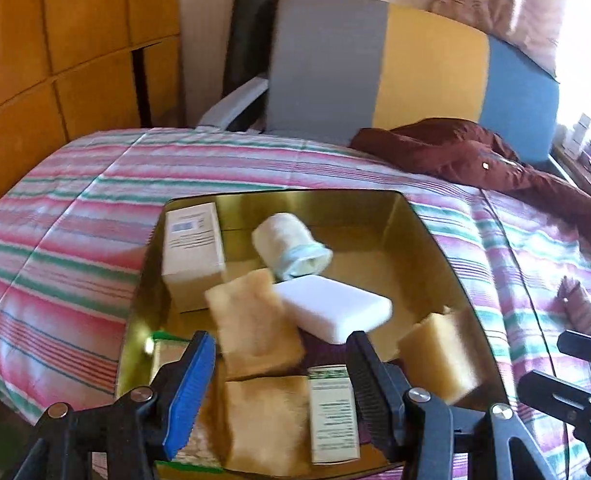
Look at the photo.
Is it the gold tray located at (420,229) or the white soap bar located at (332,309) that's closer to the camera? The white soap bar sits closer.
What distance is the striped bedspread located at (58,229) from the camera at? Maybe 12.9 inches.
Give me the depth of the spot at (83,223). The depth is 13.4 inches.
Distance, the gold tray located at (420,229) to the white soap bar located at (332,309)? roughly 6.2 inches
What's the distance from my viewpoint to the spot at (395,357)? Estimated at 9.5 inches.
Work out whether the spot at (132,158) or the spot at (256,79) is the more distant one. Probably the spot at (256,79).
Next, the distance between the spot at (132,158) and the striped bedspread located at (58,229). 7.8 inches
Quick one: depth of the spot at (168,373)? It's 3.2 inches away.
